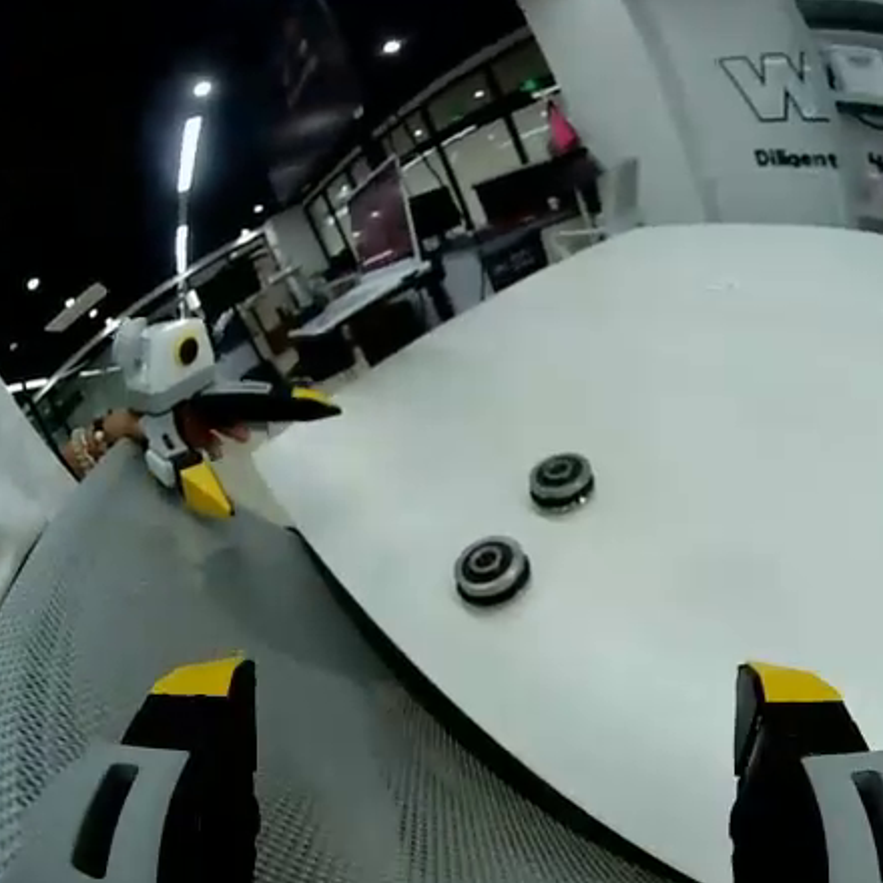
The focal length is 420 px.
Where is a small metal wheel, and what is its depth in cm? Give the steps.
Location: (494, 568)
Edge pixels: (457, 579), (529, 561)
Size in the image = √((529 - 457)² + (579 - 561)²) = 74 px
Real size ≈ 4.2 cm
Distance from the camera = focal length · real size / size in the image = 420 · 4.2 / 74 = 23.8 cm
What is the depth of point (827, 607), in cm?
15.1
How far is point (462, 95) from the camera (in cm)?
285.2
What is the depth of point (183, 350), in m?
0.26
